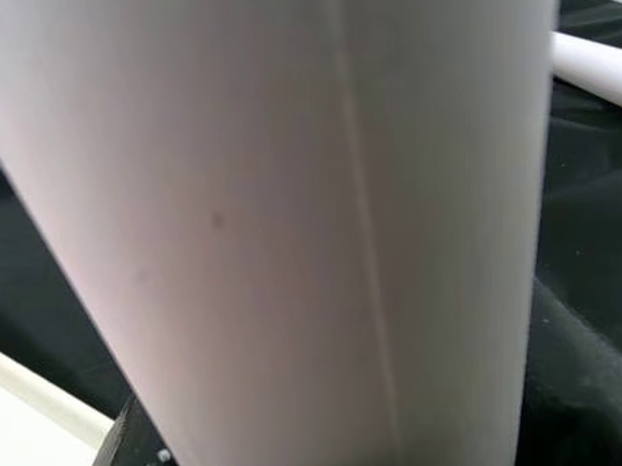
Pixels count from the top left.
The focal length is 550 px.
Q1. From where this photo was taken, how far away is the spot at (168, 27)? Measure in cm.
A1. Roughly 4.0 centimetres.

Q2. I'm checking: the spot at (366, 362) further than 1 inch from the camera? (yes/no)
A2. Yes

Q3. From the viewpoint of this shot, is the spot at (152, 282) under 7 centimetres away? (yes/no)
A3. Yes

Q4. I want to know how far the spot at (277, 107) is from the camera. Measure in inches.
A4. The spot at (277, 107) sits about 1.7 inches away.

